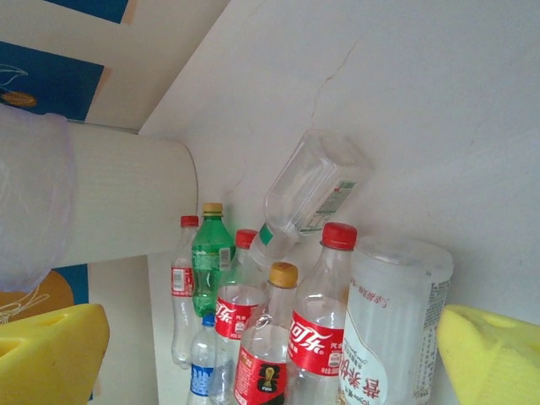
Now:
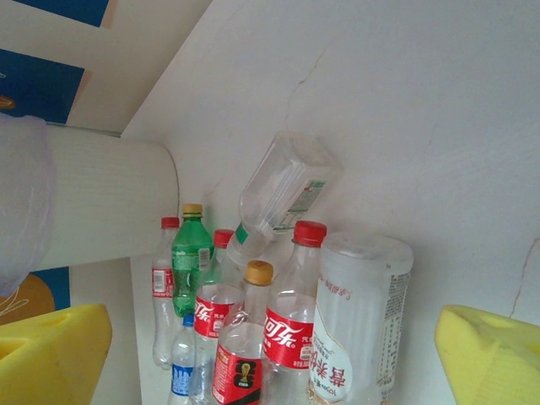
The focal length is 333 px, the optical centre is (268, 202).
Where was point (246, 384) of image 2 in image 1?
[270, 388]
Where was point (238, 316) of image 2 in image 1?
[262, 319]
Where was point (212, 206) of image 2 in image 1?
[232, 205]
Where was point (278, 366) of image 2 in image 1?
[303, 372]
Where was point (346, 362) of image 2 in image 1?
[381, 372]
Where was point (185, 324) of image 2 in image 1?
[204, 324]
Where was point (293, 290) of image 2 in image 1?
[321, 294]
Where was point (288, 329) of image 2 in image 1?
[316, 335]
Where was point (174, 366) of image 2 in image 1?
[193, 366]
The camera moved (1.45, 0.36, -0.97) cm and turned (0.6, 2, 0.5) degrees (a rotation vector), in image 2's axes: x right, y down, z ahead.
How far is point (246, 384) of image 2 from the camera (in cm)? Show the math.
Match in image 1: (270, 388)
Lens distortion: small
Corrected for the turn = (270, 388) rotated by (-0.6, -2, -0.5) degrees = (260, 393)
Parallax in x = 260 - 246 = 14 px
Pixels from centre = 260 - 268 = -8 px
Depth = (focal length × move right - pixels from centre × move ahead) / parallax = (333 × 1.45 - (-8) × (-0.97)) / 14 = (482.85 - 7.76) / 14 = 475.09 / 14 = 33.9 cm
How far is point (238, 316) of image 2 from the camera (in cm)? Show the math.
Match in image 1: (262, 319)
Lens distortion: small
Corrected for the turn = (262, 319) rotated by (-0.6, -2, -0.5) degrees = (251, 323)
Parallax in x = 251 - 238 = 13 px
Pixels from centre = 251 - 268 = -17 px
Depth = (focal length × move right - pixels from centre × move ahead) / parallax = (333 × 1.45 - (-17) × (-0.97)) / 13 = (482.85 - 16.49) / 13 = 466.36 / 13 = 35.9 cm
